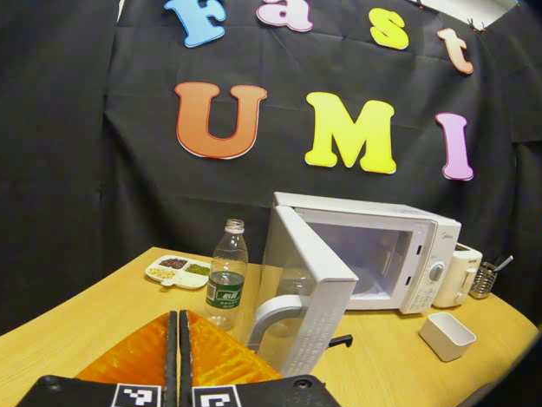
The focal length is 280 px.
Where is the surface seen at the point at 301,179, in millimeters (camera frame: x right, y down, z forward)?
(101, -87, 901)

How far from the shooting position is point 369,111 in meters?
0.89

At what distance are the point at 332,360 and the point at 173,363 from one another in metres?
0.38

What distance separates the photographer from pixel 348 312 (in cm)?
55.4

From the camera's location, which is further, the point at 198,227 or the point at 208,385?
the point at 198,227

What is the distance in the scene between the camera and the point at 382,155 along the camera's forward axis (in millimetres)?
904

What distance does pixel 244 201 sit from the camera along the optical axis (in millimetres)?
890

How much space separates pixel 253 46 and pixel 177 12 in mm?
352

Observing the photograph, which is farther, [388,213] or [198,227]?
[198,227]

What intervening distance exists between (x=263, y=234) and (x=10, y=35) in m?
1.05

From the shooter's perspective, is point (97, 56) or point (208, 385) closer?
point (208, 385)

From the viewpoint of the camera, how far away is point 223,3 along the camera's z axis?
818 mm

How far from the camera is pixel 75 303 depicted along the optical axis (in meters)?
0.38

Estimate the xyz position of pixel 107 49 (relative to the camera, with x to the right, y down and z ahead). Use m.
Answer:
(-0.514, -0.613, 0.689)

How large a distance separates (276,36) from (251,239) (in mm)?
826

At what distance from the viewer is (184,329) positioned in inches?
4.76

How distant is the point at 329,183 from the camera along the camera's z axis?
35.66 inches
